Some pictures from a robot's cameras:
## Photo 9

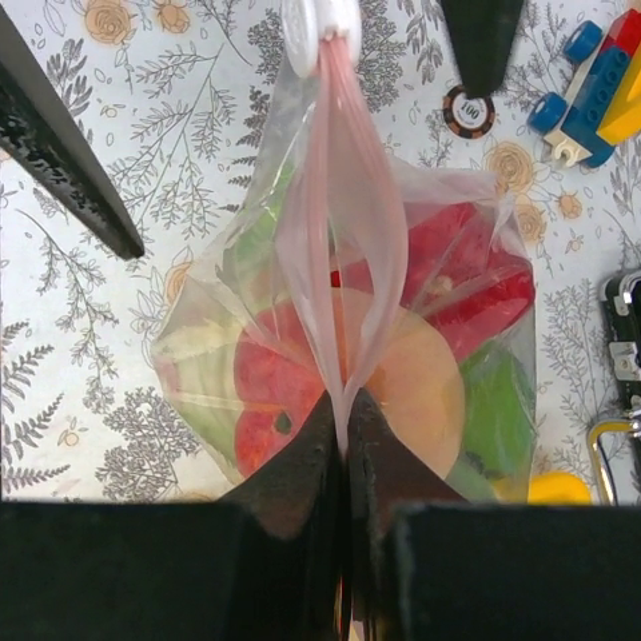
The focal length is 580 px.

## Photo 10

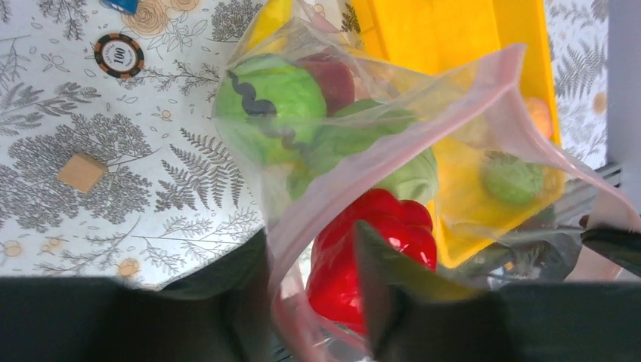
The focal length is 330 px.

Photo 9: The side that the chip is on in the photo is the right.
